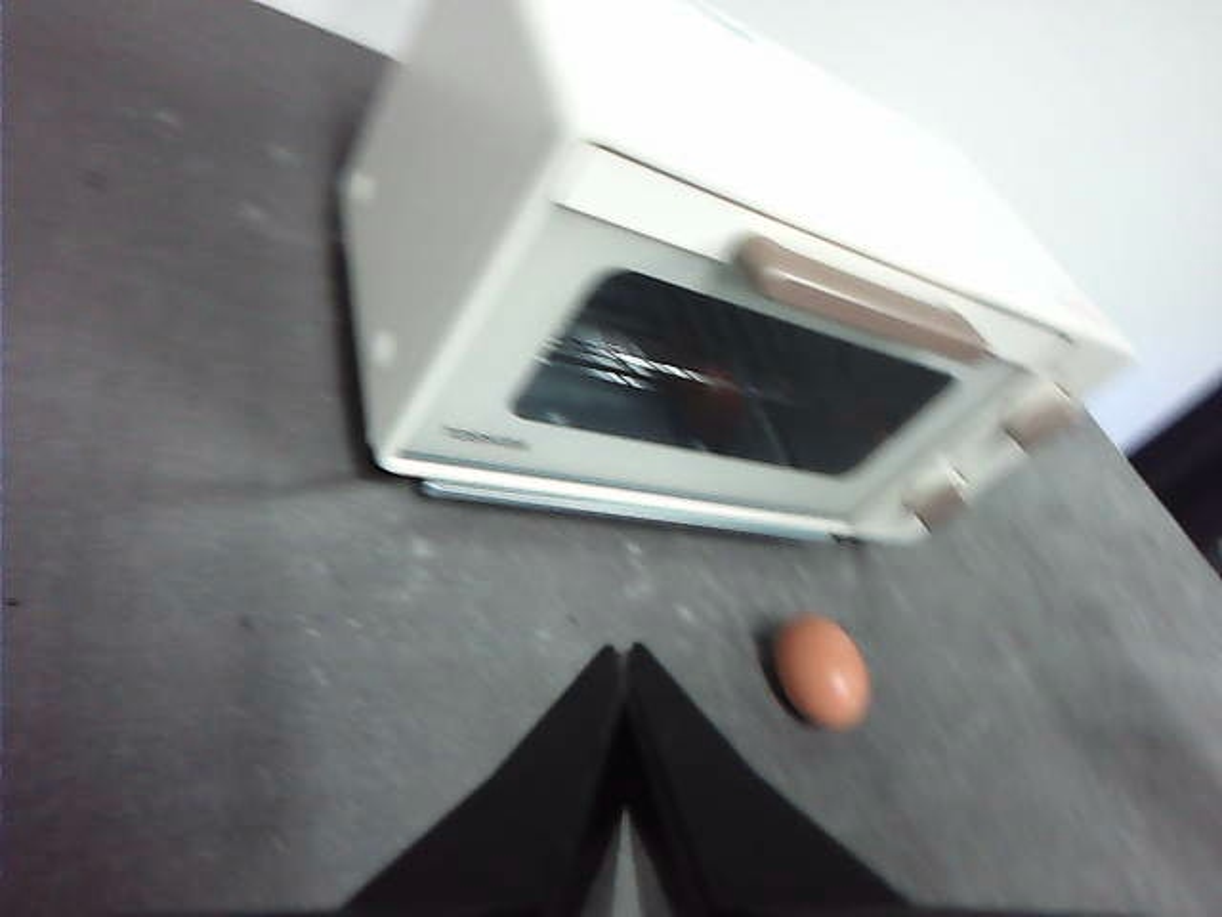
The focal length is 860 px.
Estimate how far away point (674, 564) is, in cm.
48.2
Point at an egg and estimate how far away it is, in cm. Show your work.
Pixel: (823, 669)
Edges: (784, 693), (861, 654)
Apparent size = √((861 − 784)² + (693 − 654)²) = 86 px
Actual size ≈ 4.7 cm
Distance from the camera = focal length × actual size ÷ apparent size = 860 × 4.7 ÷ 86 = 47.0 cm
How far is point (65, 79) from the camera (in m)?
0.48
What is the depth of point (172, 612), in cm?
31.6
